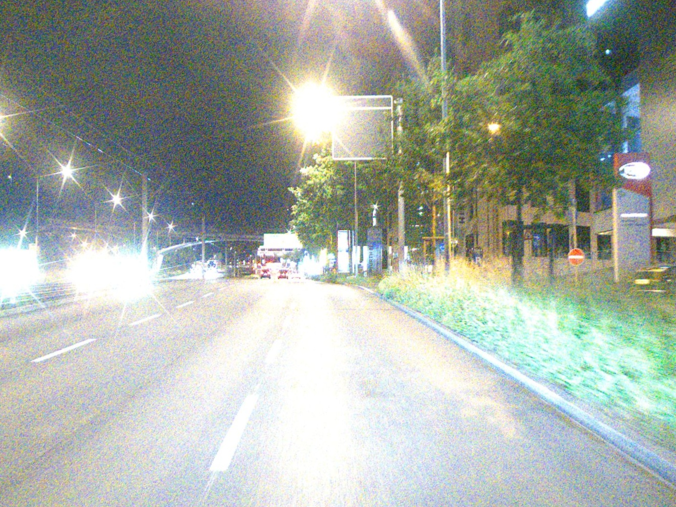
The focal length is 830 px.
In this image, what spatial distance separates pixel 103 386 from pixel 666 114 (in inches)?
1109

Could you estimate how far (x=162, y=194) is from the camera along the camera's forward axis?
57335 mm

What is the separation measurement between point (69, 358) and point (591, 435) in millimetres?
7752

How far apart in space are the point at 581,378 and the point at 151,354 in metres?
6.82

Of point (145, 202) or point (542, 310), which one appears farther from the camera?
point (145, 202)

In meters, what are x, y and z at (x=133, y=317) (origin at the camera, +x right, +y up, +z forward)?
(-4.87, -1.45, 19.96)

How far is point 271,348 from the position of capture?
45.2 feet

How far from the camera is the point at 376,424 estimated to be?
752cm

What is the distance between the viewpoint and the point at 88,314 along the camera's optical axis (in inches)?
803

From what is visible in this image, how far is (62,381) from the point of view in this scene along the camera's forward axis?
9.90m

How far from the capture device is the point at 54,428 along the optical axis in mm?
7399

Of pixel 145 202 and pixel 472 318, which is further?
pixel 145 202

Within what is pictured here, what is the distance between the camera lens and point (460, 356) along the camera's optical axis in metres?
13.0

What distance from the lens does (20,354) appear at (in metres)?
12.4

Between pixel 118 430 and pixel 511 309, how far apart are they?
24.6ft

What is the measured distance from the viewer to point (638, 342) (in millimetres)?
8634

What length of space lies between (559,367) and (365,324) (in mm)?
9490

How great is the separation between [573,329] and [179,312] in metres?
13.5

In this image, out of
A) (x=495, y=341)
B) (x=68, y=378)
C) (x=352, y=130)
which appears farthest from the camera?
(x=352, y=130)

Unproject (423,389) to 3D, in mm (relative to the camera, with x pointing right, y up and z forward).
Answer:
(982, -1493, 9599)

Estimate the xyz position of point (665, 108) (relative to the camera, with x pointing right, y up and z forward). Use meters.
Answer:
(12.81, 5.41, 32.29)

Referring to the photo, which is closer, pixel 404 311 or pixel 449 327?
pixel 449 327

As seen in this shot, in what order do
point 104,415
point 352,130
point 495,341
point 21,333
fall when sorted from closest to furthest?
point 104,415 → point 495,341 → point 21,333 → point 352,130
